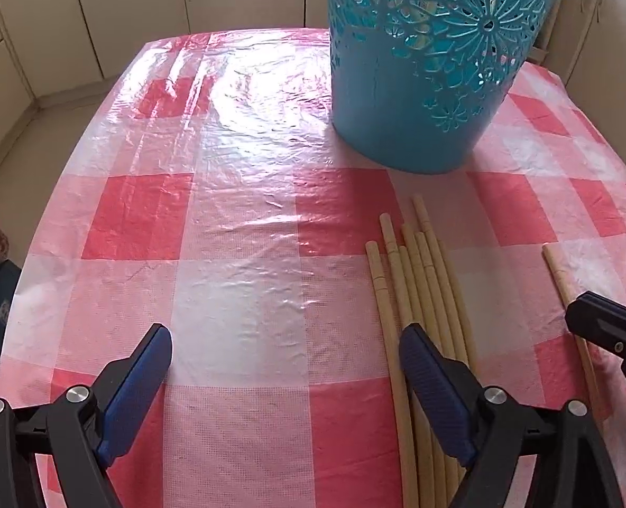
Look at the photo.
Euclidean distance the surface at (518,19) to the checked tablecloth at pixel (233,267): 16.9 centimeters
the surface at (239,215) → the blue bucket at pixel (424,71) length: 11.1 centimeters
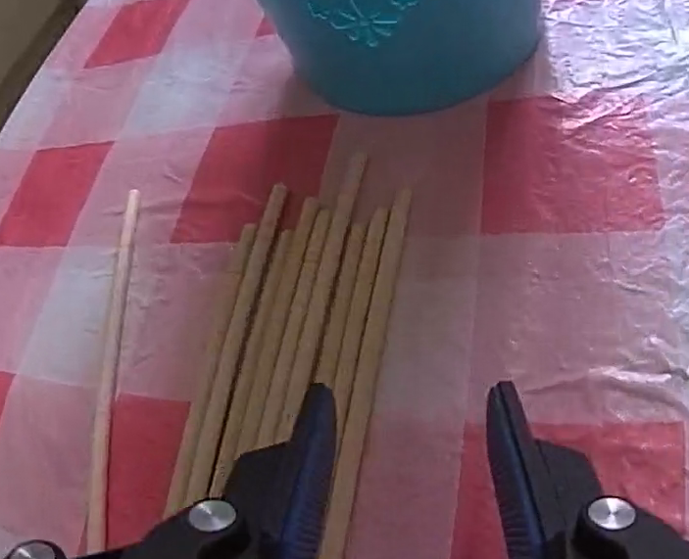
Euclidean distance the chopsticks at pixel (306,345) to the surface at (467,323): 4.6 centimeters
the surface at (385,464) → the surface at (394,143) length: 10.9 centimeters
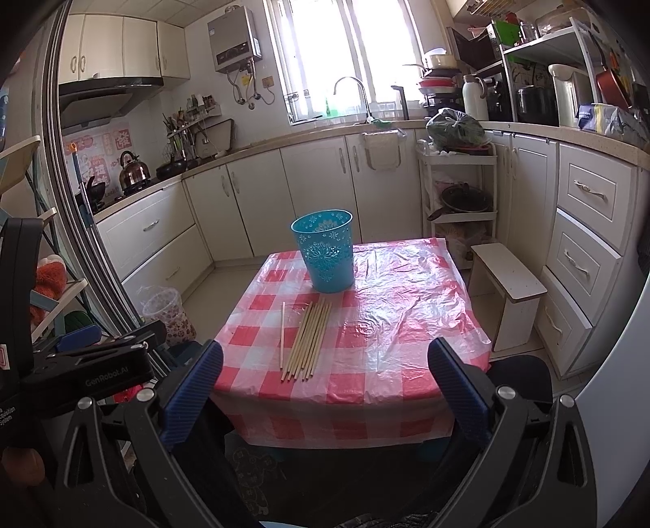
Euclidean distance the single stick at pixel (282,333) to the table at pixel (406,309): 24.7 centimeters
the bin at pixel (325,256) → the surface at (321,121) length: 155.8 centimeters
